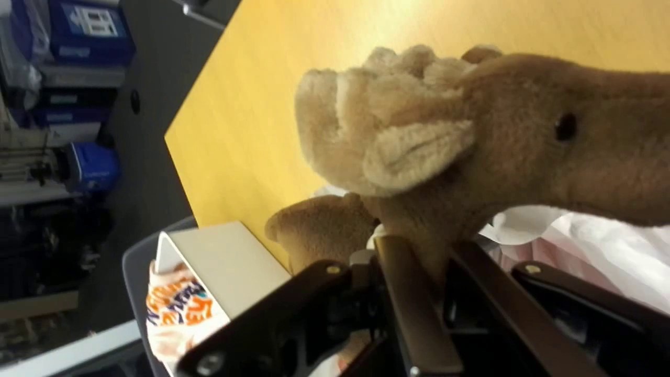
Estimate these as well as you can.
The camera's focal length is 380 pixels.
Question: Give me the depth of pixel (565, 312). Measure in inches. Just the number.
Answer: 4.4

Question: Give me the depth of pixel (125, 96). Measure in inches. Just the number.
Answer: 149.9

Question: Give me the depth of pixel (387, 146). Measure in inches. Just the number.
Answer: 4.5

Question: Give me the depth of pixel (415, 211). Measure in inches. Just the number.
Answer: 5.1

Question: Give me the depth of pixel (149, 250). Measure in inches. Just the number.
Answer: 36.0

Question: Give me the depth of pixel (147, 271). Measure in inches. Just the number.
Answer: 35.6

